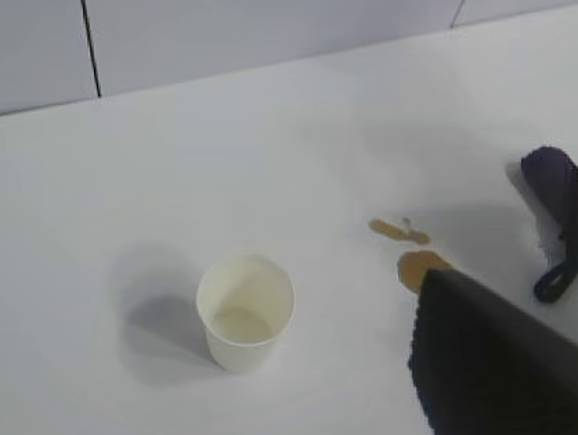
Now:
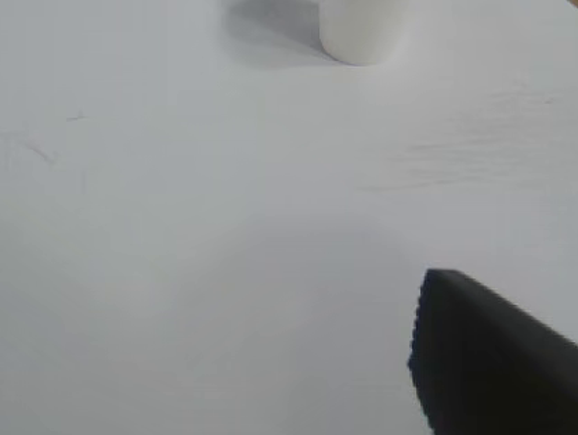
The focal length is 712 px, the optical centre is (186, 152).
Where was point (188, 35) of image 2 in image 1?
[89, 351]
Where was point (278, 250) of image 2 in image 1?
out of view
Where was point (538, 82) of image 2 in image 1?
[386, 375]
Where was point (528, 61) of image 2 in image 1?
[376, 352]
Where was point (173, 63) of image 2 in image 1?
[79, 386]
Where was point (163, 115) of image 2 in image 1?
out of view
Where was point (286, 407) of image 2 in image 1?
out of view
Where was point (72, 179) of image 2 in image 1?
out of view
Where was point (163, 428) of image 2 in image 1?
out of view
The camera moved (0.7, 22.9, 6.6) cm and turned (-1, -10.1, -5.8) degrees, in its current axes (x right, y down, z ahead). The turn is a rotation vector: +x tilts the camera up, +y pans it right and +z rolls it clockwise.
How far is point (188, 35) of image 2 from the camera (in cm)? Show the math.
In image 1: (89, 351)
Lens distortion: small
Corrected for the turn = (89, 351) rotated by (1, 10.1, 5.8) degrees = (196, 331)
Disparity in y = 331 − 35 = 296 px
Pixels from centre = 331 − 152 = 179 px
Depth = (focal length × move down − pixels from centre × move ahead) / disparity = (712 × 22.9 − 179 × 6.6) / 296 = (16304.8 − 1181.4) / 296 = 15123.4 / 296 = 51.1 cm
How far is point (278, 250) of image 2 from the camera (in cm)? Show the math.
In image 1: out of view, so can't triangulate
Depth ≈ 40.2 cm
